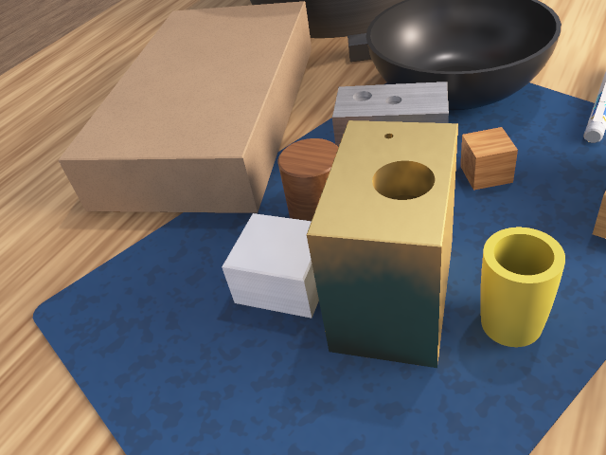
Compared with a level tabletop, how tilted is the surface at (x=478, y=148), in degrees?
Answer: 0
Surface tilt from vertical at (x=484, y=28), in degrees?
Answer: 33
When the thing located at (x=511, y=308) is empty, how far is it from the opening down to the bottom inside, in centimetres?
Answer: 3.8
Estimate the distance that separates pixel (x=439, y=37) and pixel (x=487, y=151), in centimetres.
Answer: 15.9
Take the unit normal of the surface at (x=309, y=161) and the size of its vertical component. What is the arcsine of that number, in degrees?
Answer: 90
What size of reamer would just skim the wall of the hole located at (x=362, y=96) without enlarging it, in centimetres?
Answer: 1.2
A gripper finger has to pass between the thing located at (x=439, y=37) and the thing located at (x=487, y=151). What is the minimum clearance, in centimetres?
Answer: 3.0
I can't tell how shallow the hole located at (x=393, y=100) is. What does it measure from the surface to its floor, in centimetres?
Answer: 0.4
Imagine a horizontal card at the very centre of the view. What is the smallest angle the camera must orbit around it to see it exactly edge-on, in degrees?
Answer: 43
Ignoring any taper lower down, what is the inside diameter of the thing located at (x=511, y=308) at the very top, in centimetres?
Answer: 2.3
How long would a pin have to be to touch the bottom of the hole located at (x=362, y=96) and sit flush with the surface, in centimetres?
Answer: 0.4
